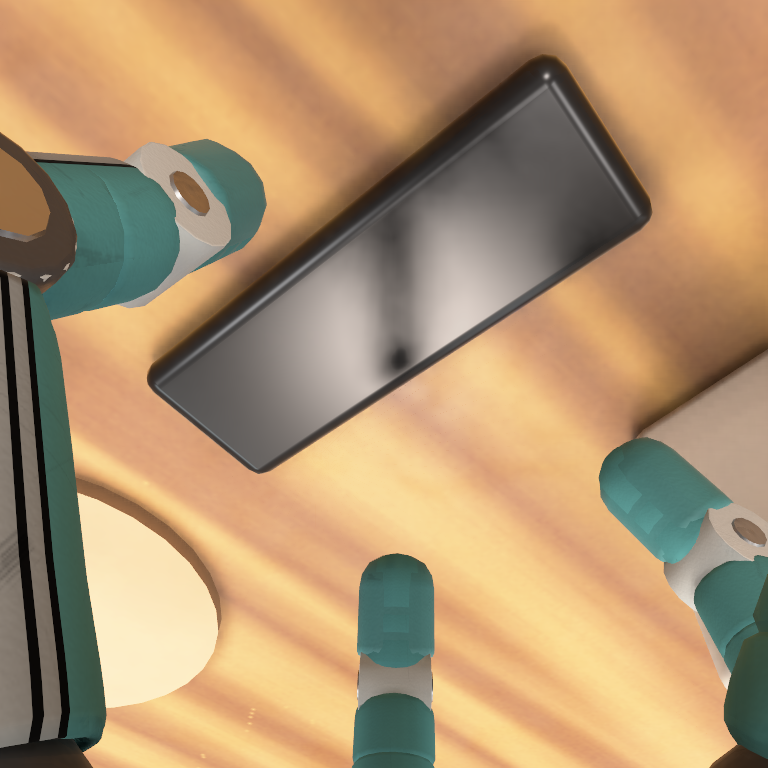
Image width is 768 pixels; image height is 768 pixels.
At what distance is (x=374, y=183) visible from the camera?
0.178 meters

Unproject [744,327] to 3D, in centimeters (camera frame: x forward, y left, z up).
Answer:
(19.9, -10.1, 1.6)

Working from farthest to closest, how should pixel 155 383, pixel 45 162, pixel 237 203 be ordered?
pixel 155 383 > pixel 237 203 > pixel 45 162

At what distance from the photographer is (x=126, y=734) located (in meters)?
0.336

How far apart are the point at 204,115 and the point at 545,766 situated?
32.6cm

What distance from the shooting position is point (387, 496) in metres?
0.241

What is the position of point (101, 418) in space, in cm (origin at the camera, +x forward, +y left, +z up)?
(22.5, 9.0, -1.1)

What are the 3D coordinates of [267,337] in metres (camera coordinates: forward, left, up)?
(0.191, 0.031, 0.013)

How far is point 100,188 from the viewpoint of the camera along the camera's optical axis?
7.6 centimetres

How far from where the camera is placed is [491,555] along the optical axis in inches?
10.11

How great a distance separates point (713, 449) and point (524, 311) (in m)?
0.063

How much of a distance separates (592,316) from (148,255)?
0.144 meters

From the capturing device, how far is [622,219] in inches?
6.67

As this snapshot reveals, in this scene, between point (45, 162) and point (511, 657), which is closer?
point (45, 162)

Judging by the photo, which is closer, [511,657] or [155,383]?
[155,383]

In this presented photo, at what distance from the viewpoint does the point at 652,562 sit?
256mm

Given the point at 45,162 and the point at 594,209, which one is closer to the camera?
the point at 45,162

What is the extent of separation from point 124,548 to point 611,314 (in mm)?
180

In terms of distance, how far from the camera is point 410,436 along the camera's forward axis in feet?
0.740

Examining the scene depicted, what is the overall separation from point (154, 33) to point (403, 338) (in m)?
0.093

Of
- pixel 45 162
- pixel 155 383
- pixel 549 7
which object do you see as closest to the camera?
pixel 45 162

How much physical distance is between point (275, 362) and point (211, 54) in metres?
0.078

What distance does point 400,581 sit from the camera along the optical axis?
0.538ft
